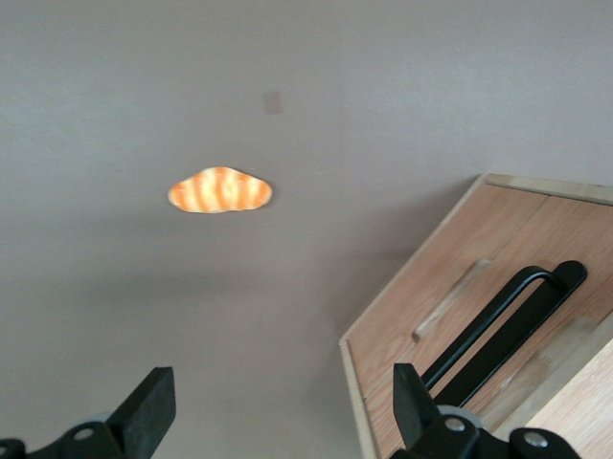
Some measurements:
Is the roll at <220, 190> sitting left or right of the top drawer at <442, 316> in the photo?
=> left
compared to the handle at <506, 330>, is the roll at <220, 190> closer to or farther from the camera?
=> farther
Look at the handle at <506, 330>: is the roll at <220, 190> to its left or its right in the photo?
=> left
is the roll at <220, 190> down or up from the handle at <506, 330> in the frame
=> up
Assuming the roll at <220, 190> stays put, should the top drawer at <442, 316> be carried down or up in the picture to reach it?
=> up
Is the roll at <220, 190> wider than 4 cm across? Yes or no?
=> Yes.
